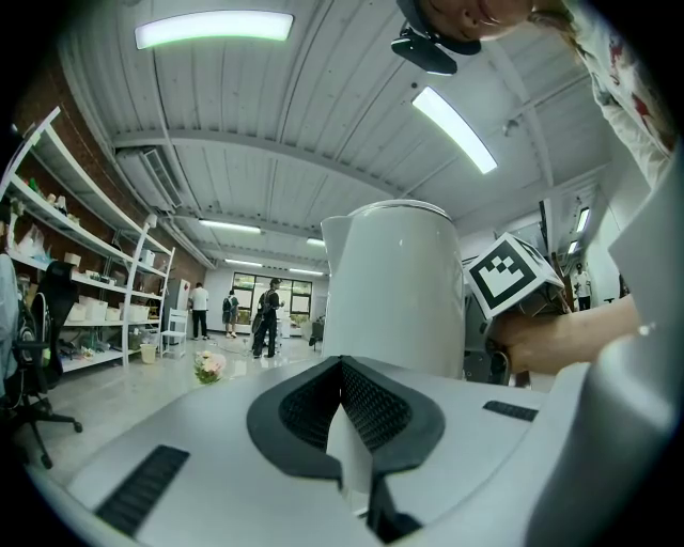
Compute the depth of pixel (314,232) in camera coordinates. approximately 12 feet
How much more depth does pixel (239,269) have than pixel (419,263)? approximately 17 feet
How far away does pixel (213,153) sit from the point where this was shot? approximately 5 feet
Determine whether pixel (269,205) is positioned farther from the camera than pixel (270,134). yes
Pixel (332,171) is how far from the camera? approximately 6 feet
